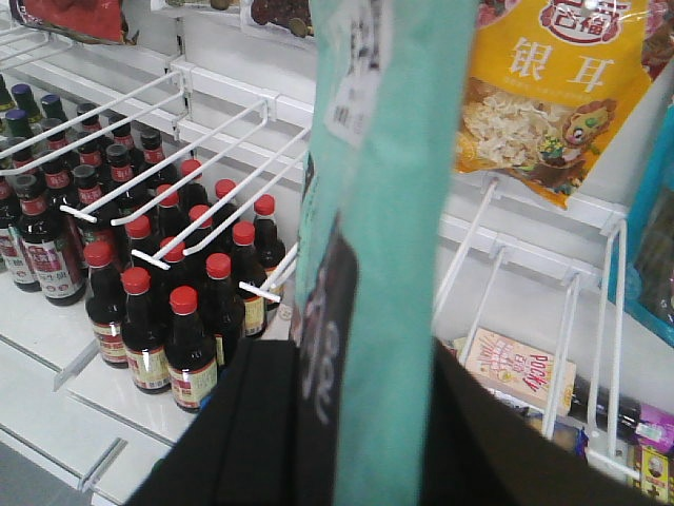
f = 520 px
**Question:** How far does the pouch @ (395, 190) sit from the point @ (516, 368)? Tell me briefly.
**Answer:** I'd say 30.1 inches.

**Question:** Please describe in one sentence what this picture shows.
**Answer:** A gripper holds a blurred teal package in front of white store shelving stocked with dark sauce bottles and various packaged goods.

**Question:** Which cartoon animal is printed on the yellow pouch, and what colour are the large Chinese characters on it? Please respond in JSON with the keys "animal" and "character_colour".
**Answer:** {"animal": "bear", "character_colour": "white"}

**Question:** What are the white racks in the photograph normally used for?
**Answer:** Displaying and organising merchandise

